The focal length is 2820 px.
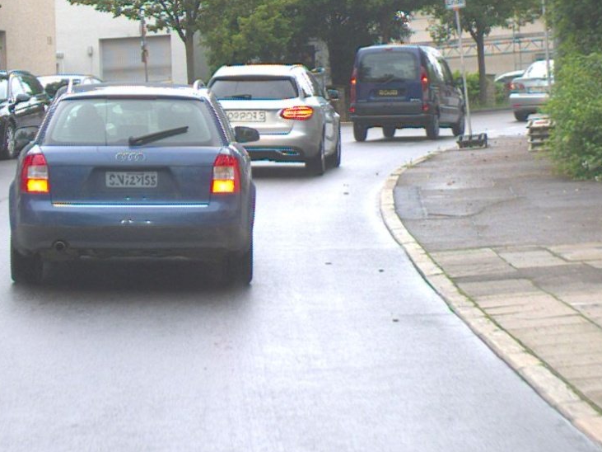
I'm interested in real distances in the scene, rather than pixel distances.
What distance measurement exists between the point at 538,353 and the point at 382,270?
239 inches

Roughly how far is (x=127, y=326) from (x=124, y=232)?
6.95 ft

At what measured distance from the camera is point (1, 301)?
18357 mm

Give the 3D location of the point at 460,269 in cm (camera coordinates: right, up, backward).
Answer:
(117, -31, -2073)

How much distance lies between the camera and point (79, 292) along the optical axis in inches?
754

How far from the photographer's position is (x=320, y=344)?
51.9 feet

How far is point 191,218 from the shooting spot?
62.0 feet

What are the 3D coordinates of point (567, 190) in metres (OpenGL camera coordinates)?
(2.74, 0.36, -29.19)

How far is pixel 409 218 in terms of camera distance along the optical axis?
2693 cm

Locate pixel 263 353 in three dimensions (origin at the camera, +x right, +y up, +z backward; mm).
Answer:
(-207, -688, -15438)

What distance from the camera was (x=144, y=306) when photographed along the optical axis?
59.0ft

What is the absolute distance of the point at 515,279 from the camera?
19.8 meters

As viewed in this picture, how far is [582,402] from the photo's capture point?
13.1m

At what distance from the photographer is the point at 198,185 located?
18.9m
